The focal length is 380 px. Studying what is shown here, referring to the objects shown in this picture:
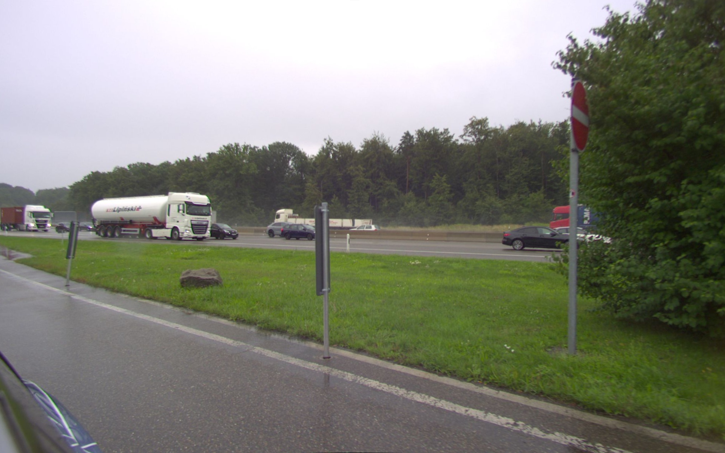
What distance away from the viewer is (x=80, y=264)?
1474 centimetres

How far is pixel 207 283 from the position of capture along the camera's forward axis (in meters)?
8.35

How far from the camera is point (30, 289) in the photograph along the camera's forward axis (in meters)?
9.78

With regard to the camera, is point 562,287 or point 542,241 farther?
point 542,241

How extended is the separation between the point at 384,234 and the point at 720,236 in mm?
34565

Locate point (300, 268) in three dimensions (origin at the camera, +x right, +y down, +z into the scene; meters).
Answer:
(-2.23, 1.67, 14.78)

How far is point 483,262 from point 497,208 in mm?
63515

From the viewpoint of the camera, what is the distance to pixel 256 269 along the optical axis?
43.9 feet

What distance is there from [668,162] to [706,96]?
3.12 ft

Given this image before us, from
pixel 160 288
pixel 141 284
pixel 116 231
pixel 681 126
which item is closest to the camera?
pixel 681 126

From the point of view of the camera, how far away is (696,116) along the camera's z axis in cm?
367

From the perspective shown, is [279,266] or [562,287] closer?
[562,287]

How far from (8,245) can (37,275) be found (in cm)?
2536

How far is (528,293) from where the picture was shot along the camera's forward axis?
8.95 metres

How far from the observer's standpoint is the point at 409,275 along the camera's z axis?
1256 centimetres

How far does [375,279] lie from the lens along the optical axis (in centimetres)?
1020

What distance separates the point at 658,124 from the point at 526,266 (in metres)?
9.79

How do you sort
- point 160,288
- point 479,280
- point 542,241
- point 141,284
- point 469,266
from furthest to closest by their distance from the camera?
point 542,241
point 469,266
point 479,280
point 141,284
point 160,288

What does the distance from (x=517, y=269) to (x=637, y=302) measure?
8245 millimetres

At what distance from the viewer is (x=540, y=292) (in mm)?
9483

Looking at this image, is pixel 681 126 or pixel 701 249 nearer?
pixel 681 126

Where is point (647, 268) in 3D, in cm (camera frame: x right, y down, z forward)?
(338, 49, 438)

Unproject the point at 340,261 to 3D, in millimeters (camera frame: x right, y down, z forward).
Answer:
(-715, 1527, 16217)
